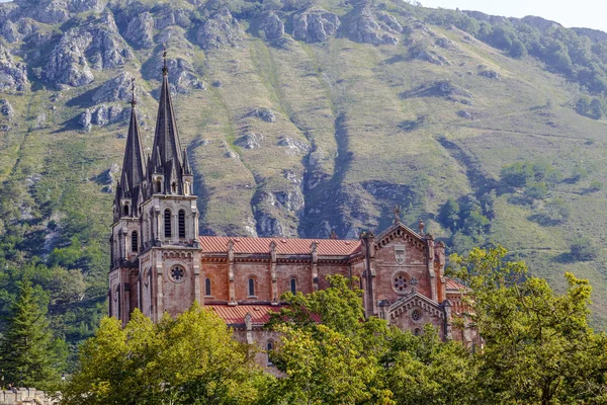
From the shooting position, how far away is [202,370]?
78.7 metres

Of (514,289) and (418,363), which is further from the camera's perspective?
(418,363)

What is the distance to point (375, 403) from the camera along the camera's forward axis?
214 feet

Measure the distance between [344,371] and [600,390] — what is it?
15218 mm

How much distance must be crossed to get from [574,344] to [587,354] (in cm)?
85

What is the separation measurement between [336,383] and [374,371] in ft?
17.4

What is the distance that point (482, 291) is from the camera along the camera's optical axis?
59250 millimetres

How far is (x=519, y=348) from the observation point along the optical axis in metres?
58.0

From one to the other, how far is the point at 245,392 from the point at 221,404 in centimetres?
183

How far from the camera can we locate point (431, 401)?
6881 centimetres

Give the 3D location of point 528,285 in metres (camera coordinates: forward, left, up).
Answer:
(56.69, -11.13, -4.08)

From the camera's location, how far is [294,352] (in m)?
65.8

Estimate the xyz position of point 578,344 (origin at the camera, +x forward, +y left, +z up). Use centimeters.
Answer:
(5444, -1305, -675)

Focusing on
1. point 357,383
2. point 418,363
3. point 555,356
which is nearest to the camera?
point 555,356

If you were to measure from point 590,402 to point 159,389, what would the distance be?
34.4 metres

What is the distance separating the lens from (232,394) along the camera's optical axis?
251 ft

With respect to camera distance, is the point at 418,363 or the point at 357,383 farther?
the point at 418,363

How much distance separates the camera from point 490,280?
59875 mm

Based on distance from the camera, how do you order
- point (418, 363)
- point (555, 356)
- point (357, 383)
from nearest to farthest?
point (555, 356)
point (357, 383)
point (418, 363)

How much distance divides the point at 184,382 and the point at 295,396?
48.0ft

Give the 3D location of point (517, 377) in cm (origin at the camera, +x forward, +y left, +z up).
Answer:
(5528, -1032, -842)

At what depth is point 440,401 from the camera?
67.4m

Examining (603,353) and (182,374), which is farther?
(182,374)
